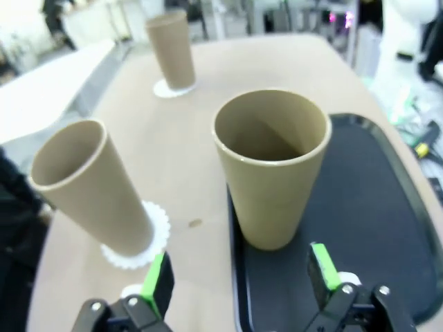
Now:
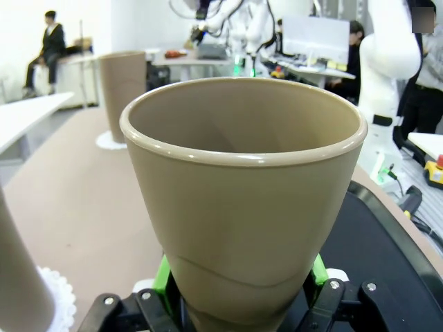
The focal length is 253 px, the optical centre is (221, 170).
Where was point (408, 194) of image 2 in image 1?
[428, 126]
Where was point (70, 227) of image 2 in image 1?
[152, 168]
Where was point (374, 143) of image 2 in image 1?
[398, 76]
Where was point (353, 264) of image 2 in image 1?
[358, 187]
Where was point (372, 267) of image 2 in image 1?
[373, 190]
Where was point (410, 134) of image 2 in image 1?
[436, 66]
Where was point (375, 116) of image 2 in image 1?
[398, 53]
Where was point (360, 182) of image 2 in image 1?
[376, 119]
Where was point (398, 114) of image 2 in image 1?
[420, 51]
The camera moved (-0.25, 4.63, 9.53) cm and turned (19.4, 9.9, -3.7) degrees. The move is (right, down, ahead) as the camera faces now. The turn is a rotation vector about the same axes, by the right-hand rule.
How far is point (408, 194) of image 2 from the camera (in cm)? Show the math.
In image 1: (428, 126)
Lens distortion: too large to triangulate
Depth ≈ 50.2 cm
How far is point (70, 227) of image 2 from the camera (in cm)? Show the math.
In image 1: (152, 168)
Lens distortion: too large to triangulate
Depth ≈ 24.6 cm
